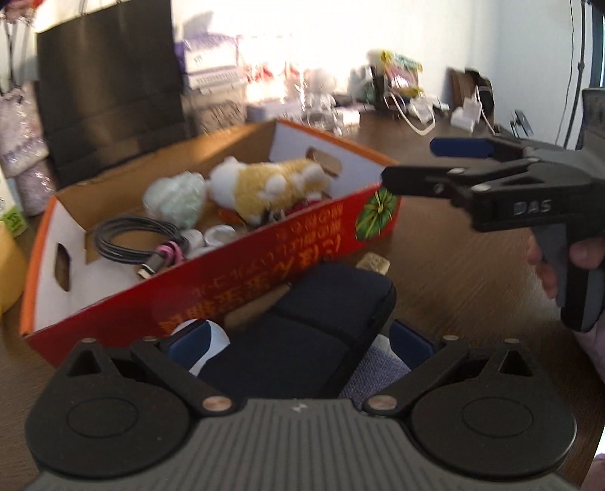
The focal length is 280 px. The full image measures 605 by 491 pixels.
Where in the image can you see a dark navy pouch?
(325,325)

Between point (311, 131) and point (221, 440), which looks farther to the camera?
point (311, 131)

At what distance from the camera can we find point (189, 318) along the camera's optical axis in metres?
0.174

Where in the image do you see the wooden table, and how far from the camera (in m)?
[454, 264], 0.247 m

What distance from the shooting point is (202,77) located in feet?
1.253

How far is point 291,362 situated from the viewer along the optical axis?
0.132m

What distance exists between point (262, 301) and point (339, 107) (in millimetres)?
636

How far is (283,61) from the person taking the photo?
0.540 m

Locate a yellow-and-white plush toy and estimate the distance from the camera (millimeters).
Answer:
(265, 185), 249 millimeters

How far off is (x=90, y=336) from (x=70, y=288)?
95mm

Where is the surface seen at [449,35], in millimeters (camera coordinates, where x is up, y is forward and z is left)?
(891, 780, -612)

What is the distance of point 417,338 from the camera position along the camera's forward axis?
0.107 meters

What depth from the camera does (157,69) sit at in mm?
356

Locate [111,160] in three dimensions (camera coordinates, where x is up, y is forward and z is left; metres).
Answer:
(0.163, 0.400, 0.335)

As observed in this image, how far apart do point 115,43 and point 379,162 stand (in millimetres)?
460

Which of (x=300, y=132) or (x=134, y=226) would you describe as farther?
(x=300, y=132)

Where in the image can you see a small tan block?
(374, 263)

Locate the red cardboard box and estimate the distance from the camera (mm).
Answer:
[212, 287], 171 mm

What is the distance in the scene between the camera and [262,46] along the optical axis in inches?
19.99

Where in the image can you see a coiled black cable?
[132,238]

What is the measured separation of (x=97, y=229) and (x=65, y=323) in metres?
0.118

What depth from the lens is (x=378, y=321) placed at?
0.516ft

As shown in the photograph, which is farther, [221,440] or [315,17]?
[315,17]
